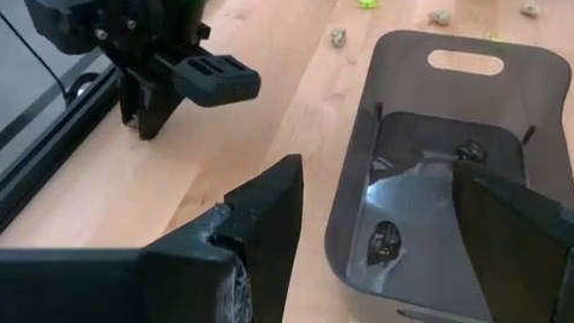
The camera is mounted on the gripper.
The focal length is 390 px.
After a horizontal flip of this frame, like a selfie preview, where would the dark brown trinket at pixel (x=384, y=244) appear: left or right?
left
For a grab at the centre of this view, which way would the grab be too far relative to the grey tray at pixel (x=431, y=107), right or left?
left
To move the dark brown trinket toward the frame edge it is already nearest, should the wrist yaw right or left?
left
